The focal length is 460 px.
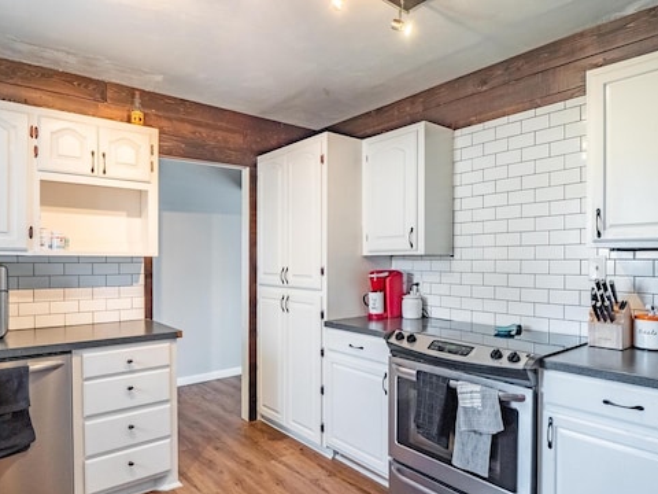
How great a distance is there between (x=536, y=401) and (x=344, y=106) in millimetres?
2576

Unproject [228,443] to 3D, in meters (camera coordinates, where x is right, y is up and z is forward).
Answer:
(-0.73, -1.44, 3.29)

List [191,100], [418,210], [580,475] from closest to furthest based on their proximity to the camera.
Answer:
[580,475] < [418,210] < [191,100]

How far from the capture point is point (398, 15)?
90.6 inches

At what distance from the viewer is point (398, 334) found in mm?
2478

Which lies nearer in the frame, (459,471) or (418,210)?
(459,471)

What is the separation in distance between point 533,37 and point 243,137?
2.20 metres

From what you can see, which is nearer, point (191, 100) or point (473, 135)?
point (473, 135)

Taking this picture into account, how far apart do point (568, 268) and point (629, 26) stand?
3.96 ft

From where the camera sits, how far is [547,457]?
1.84m

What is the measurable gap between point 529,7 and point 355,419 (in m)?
2.41

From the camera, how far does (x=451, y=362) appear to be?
7.08 ft

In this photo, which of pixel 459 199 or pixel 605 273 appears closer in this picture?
pixel 605 273

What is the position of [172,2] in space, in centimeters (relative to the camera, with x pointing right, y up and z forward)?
(-72, 112, 220)

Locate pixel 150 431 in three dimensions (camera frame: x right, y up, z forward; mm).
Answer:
(-1019, -1055, 2590)

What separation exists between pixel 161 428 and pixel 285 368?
1030mm

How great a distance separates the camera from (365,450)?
9.02ft

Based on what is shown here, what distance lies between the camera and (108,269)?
3.09 m

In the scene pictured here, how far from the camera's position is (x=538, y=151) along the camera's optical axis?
2.62 m

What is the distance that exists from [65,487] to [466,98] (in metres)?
3.20

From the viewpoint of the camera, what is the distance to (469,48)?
8.67 ft

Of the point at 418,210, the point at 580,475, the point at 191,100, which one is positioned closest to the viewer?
the point at 580,475

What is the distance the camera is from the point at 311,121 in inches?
158
